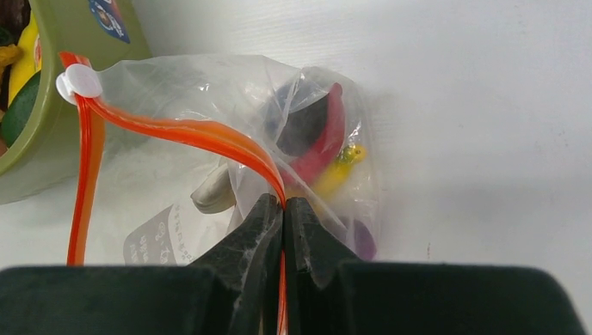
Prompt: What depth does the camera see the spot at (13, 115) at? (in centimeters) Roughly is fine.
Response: 26 cm

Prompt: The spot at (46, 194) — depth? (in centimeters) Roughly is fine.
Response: 41 cm

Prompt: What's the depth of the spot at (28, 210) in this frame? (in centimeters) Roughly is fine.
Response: 41 cm

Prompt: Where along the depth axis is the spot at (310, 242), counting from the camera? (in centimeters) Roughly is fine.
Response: 9 cm

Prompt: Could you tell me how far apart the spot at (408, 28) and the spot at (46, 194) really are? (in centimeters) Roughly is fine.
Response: 42 cm

